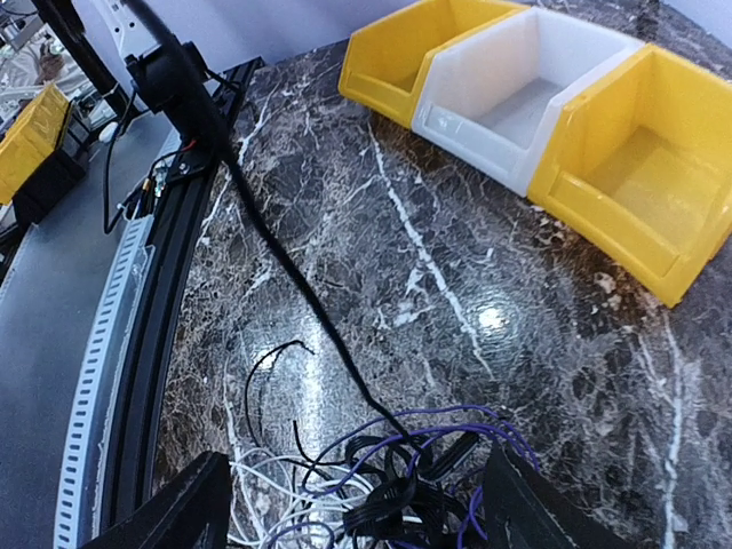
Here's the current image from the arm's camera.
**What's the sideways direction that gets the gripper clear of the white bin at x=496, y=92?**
left

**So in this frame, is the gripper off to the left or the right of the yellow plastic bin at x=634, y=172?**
left

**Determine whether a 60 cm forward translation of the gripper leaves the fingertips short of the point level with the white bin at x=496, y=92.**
no

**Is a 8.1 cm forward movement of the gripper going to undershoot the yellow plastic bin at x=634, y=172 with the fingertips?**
yes

